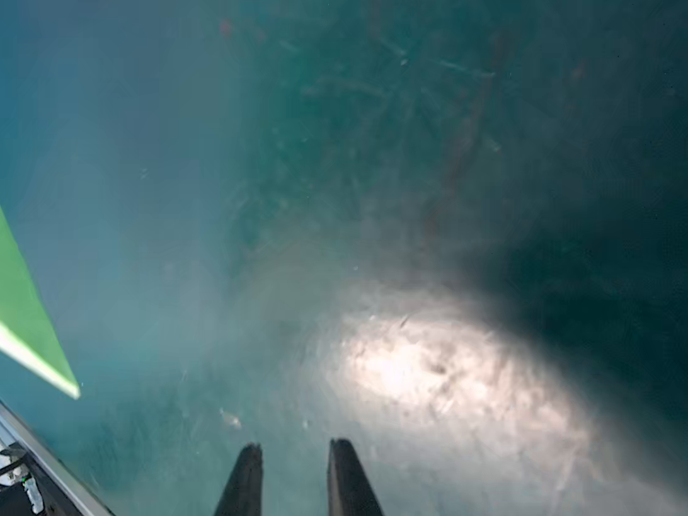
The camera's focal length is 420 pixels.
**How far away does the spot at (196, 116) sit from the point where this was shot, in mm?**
Maybe 172 millimetres.

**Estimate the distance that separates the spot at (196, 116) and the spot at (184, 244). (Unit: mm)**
My estimate is 57 millimetres.

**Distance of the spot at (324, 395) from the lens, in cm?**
The depth is 16.1 centimetres.

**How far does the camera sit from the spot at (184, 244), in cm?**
About 19.5 centimetres from the camera.

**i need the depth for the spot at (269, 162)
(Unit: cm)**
That's 15.3 centimetres.

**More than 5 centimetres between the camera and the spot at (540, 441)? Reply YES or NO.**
YES.

